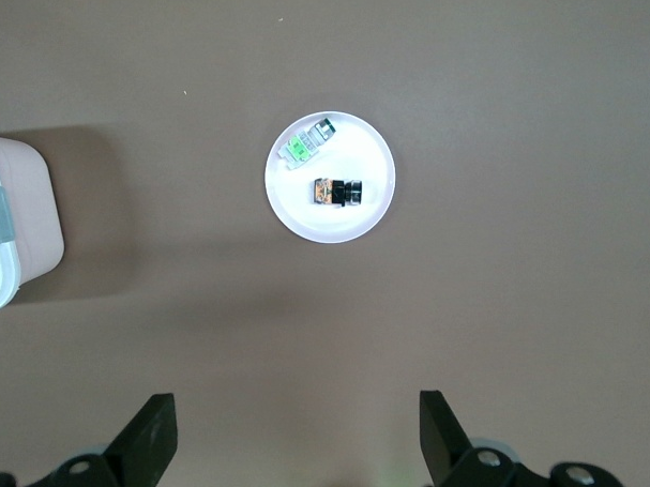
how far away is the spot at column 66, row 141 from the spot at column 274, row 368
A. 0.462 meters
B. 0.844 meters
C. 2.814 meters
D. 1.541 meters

A

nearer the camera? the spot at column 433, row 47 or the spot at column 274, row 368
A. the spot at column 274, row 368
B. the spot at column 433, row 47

B

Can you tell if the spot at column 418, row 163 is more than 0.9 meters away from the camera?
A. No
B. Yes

A

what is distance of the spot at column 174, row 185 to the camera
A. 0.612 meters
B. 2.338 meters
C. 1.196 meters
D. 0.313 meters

A

